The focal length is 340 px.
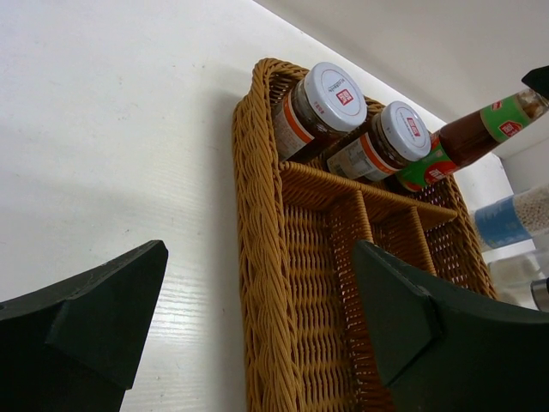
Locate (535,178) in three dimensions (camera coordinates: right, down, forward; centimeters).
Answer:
(61.1, -7.5, 75.5)

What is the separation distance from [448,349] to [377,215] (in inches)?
12.11

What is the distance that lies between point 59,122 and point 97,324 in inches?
8.24

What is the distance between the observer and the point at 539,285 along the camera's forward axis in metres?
0.39

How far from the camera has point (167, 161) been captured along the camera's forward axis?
0.28 meters

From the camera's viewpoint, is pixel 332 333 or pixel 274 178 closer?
pixel 274 178

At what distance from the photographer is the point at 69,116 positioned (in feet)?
0.82

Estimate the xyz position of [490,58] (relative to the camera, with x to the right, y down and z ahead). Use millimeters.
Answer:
(387, -265, 576)

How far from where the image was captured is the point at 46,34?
0.874 feet

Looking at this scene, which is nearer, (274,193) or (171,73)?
(274,193)

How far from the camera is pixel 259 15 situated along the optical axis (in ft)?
1.48

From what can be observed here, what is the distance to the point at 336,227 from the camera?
0.32 m

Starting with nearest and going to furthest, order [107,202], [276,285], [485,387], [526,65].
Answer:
[485,387], [276,285], [107,202], [526,65]

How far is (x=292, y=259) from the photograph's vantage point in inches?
11.79

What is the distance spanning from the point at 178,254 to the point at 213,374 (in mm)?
89

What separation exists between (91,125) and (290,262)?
0.20 meters

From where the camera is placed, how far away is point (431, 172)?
0.37 meters

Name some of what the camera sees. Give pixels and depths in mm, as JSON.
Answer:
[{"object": "red-brown sauce bottle", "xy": [467, 138], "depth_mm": 334}]
